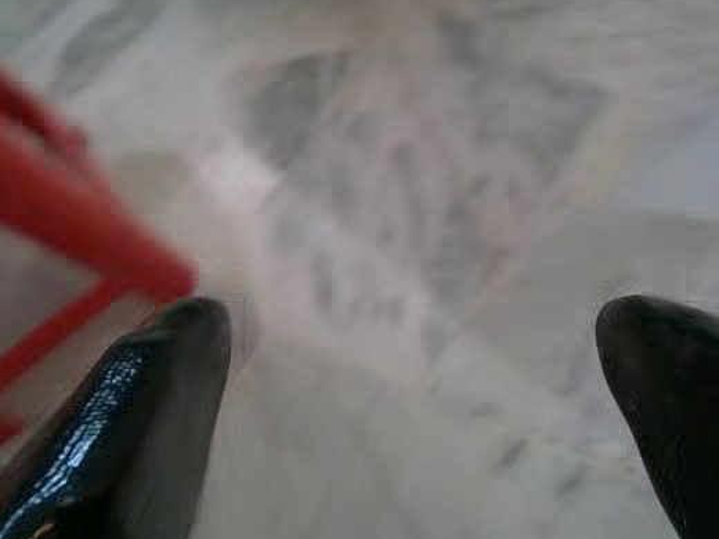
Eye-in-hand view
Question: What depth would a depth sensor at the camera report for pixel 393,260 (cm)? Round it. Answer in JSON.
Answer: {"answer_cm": 74}

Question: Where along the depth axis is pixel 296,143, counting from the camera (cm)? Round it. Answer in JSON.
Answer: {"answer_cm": 81}

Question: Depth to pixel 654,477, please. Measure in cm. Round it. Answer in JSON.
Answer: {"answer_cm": 9}

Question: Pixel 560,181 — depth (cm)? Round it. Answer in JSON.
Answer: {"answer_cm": 79}

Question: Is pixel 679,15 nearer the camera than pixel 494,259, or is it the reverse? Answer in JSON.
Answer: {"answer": "pixel 494,259"}

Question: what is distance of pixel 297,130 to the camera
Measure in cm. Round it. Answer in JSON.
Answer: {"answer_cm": 82}

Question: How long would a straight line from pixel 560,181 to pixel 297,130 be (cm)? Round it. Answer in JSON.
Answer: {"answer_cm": 38}

